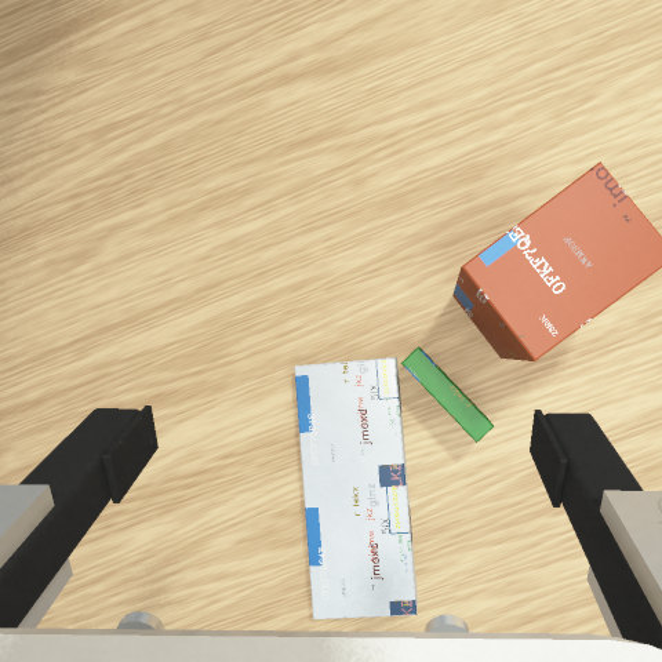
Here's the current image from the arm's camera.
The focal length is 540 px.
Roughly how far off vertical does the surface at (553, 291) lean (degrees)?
90
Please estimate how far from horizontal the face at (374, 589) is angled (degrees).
0
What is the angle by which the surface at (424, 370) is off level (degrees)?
0
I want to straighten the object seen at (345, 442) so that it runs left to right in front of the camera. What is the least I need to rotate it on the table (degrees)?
85
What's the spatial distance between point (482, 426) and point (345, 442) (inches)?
3.3
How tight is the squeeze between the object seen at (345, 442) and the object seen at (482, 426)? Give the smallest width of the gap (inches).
0.2
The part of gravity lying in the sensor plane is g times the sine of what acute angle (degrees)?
11
